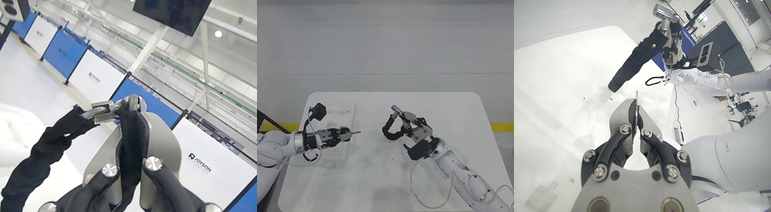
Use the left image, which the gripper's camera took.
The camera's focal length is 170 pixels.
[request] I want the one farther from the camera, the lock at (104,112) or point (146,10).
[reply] Point (146,10)
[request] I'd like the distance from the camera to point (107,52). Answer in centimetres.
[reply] About 516.0 cm
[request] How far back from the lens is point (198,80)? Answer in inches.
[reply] About 191.1 in
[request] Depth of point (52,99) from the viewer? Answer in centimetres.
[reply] About 288.1 cm
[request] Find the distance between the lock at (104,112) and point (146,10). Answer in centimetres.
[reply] About 392.9 cm
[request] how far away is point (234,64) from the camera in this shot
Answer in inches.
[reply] About 174.0 in
